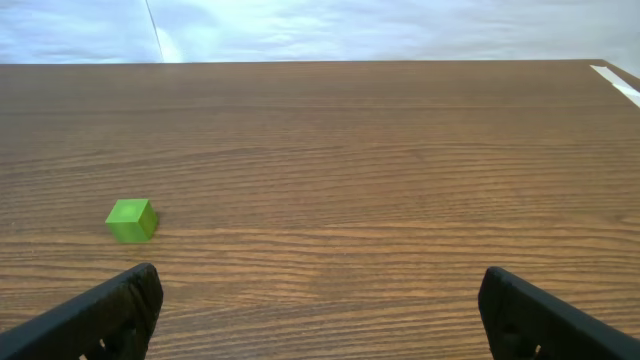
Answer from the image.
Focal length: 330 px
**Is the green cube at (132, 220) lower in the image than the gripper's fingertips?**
No.

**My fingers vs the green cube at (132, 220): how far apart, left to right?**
From here, 15.5 centimeters left.

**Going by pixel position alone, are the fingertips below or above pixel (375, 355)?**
In the photo, the fingertips are above pixel (375, 355).

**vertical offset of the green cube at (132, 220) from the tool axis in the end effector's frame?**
Move 7.9 centimeters down.

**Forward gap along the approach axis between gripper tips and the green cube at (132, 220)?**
14.4 centimeters in the pointing direction.

